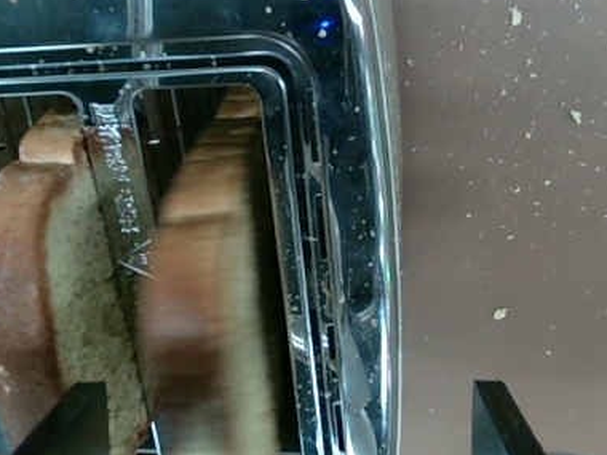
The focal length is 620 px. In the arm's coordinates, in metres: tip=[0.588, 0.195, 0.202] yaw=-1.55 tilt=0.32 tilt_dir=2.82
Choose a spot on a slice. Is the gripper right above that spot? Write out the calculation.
Slice: pixel (50, 328)
Spot straight below the gripper: (308, 324)
Error right in the picture: about -0.055 m
Error up in the picture: about 0.028 m
Picture right, in the arm's axes = (cos(yaw), sin(yaw)) = (cos(-1.55), sin(-1.55)) = (0.021, -1.000)
Picture up, in the arm's axes = (-sin(yaw), cos(yaw)) = (1.000, 0.021)
Move = error right * picture right + error up * picture up = -0.055 * (0.021, -1.000) + 0.028 * (1.000, 0.021) = (0.027, 0.056) m
Goal = tip + move = (0.588, 0.195) + (0.027, 0.056) = (0.615, 0.251) m
Length of the move = sqrt(0.027^2 + 0.056^2) = 0.062 m
Lined up (within 0.02 m)? 0.062 >= 0.02, so no
